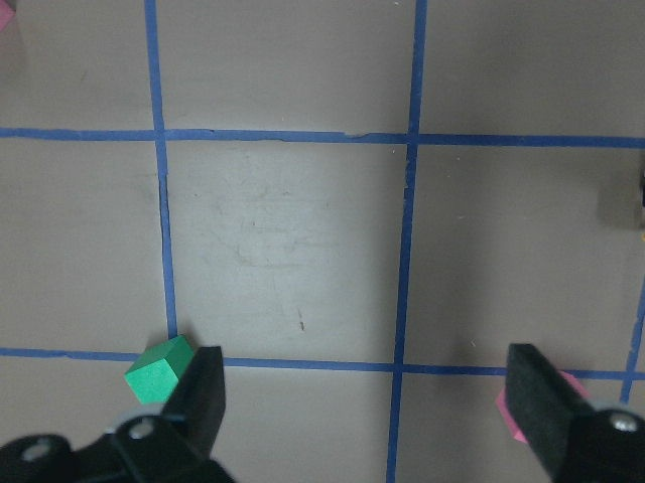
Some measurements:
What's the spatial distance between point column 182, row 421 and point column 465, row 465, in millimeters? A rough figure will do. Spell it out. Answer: five hundred two millimetres
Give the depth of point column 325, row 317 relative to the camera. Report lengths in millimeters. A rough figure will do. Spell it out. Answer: four hundred eighty-nine millimetres
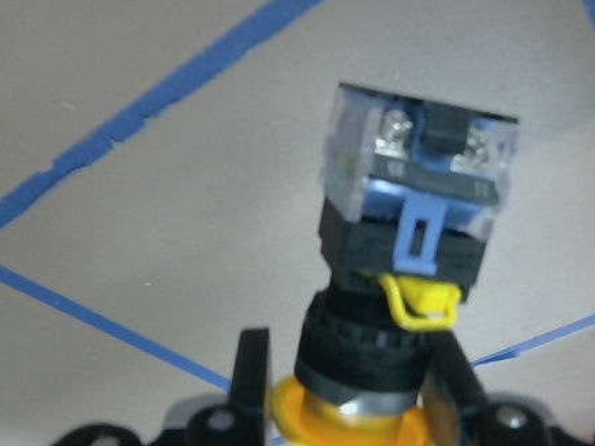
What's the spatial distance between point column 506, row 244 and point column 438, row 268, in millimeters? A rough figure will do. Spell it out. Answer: one hundred sixty-five millimetres
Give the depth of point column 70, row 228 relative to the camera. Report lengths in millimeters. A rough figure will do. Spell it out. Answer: two hundred forty-eight millimetres
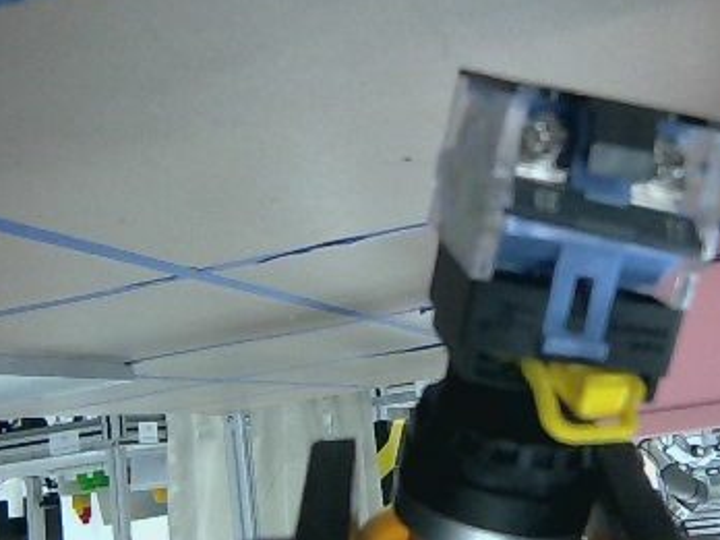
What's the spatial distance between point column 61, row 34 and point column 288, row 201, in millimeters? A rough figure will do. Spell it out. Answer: one hundred forty-eight millimetres
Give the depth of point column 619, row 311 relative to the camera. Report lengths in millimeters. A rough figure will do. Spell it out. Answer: one hundred twenty-two millimetres
